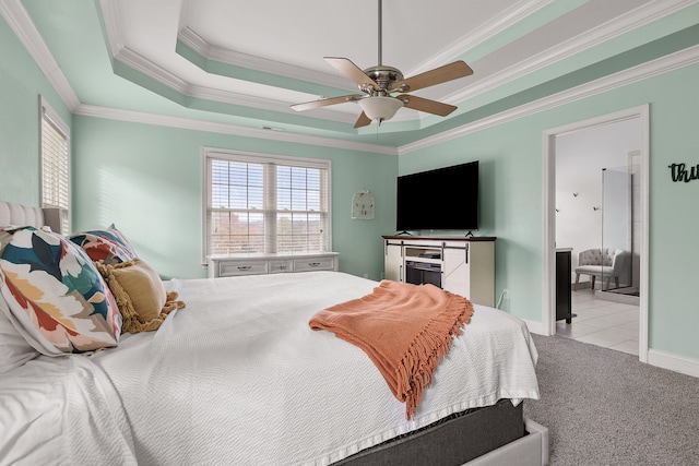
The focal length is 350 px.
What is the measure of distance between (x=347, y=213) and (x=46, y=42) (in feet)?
12.2

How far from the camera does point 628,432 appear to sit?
6.39 feet

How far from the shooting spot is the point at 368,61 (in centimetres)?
347

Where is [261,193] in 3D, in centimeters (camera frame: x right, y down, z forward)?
(-120, -54, 478)

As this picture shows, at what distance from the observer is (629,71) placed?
2.99m

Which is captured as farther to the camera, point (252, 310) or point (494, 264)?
point (494, 264)

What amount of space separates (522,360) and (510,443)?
1.23 feet

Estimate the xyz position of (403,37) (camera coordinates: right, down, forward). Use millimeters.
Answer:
(469, -1697, 3035)

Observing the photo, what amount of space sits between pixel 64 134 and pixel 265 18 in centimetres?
233

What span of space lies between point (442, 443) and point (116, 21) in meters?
3.37

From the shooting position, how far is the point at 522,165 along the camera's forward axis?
13.0ft

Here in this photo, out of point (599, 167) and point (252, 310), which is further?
point (599, 167)

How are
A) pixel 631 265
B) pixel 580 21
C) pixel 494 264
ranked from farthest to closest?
pixel 631 265 > pixel 494 264 > pixel 580 21

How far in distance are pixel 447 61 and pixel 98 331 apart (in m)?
3.39

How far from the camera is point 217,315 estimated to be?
1727 millimetres

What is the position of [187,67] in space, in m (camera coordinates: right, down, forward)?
(-1.52, -1.56, 3.28)

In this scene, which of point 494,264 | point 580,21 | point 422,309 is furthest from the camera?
point 494,264

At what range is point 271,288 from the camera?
2451 mm

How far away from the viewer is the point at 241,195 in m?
4.66

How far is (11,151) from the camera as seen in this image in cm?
222

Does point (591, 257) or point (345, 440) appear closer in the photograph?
point (345, 440)

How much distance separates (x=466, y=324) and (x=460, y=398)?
1.04 ft

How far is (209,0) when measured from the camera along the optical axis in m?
2.55
